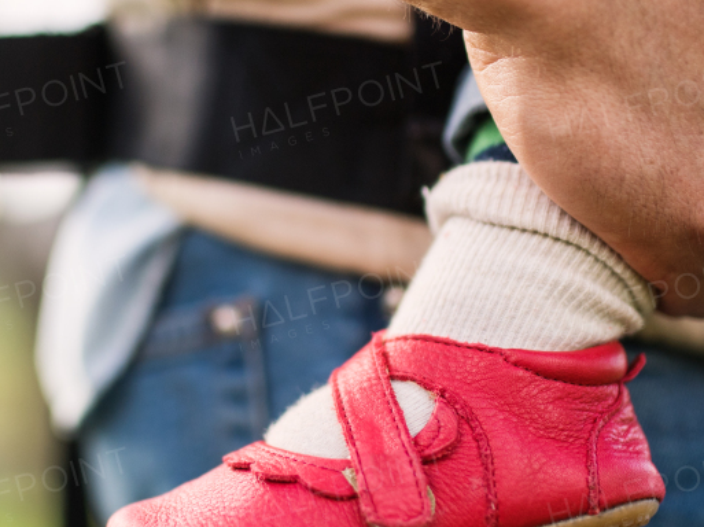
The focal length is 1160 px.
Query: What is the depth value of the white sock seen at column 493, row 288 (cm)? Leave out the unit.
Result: 25.2
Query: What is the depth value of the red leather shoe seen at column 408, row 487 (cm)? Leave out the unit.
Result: 22.7
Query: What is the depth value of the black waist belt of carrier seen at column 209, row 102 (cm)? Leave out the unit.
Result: 31.7
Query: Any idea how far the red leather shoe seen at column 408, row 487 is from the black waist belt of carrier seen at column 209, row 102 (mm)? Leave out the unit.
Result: 130
